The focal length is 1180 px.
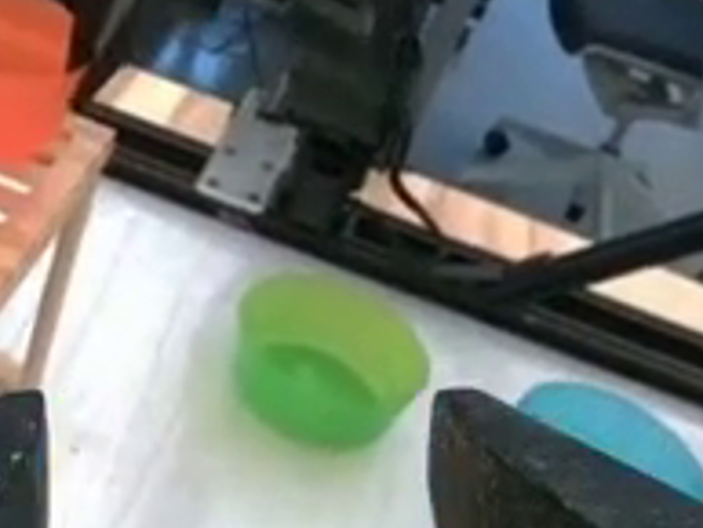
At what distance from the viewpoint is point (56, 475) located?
617mm

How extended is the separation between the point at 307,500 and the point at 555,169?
254.4 cm

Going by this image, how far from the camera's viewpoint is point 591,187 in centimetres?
303.6

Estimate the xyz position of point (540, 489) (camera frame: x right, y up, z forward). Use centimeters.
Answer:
(1.3, -1.6, 8.8)

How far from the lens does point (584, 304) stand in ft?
3.043

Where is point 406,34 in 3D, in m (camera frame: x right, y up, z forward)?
(0.031, 0.146, 0.765)

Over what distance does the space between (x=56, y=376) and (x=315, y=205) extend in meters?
0.266

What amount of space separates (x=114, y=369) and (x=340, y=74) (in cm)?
25.2

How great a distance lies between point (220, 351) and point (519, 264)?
0.806 ft

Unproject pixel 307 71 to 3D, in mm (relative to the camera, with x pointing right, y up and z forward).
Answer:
(-32, 131, 805)

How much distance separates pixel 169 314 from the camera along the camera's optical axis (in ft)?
2.497

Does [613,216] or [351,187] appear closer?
[351,187]

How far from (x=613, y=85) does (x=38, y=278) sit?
215.2 centimetres

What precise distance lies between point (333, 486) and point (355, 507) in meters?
0.018

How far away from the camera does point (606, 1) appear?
276.9 centimetres

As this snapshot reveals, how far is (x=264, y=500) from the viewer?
2.160 feet

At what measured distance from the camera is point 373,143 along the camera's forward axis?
0.823 meters

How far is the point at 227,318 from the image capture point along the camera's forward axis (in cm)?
78.4

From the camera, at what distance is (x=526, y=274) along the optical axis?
0.875 meters

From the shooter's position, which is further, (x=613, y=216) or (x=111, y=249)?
(x=613, y=216)
